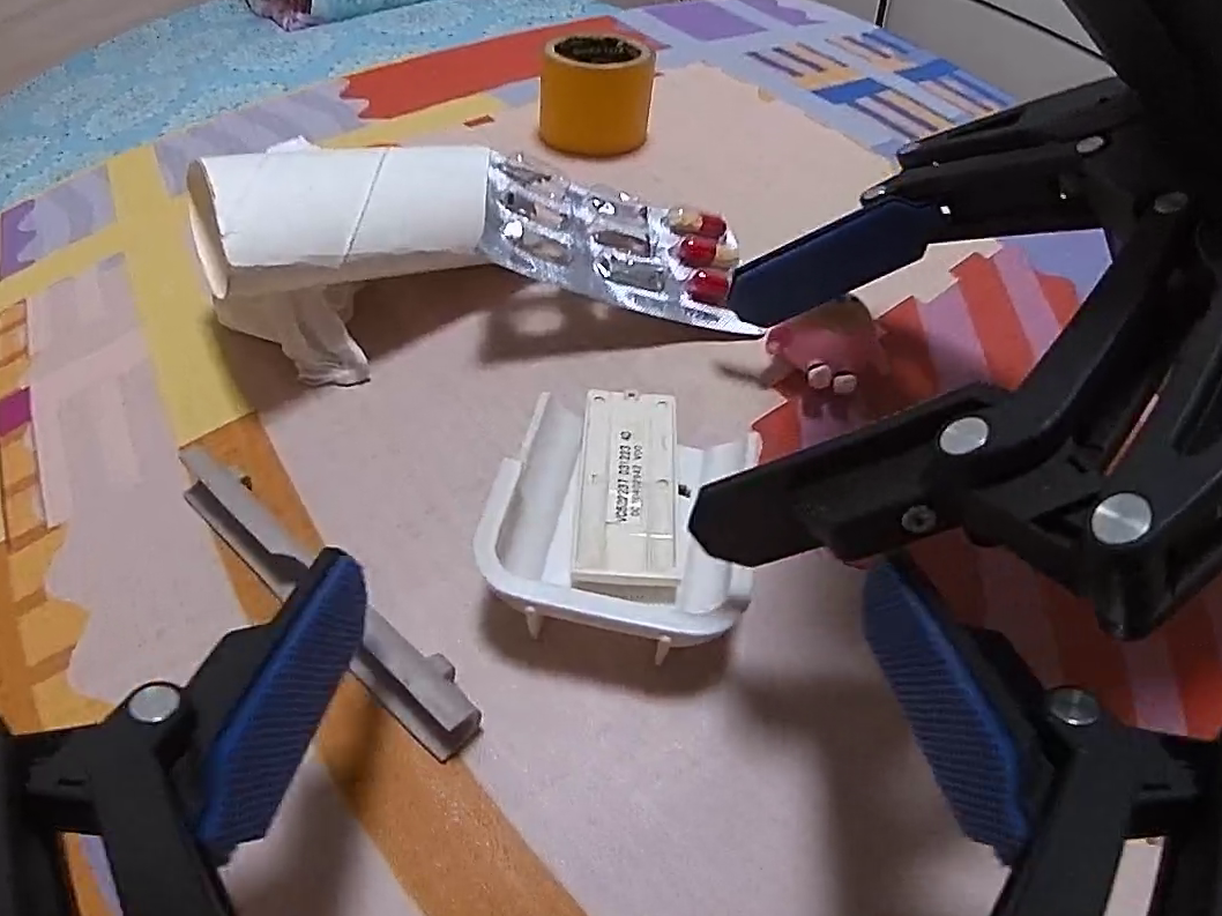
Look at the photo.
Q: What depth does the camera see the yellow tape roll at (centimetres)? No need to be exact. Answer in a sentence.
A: Its depth is about 26 centimetres.
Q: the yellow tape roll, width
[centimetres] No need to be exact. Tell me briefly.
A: Approximately 5 centimetres.
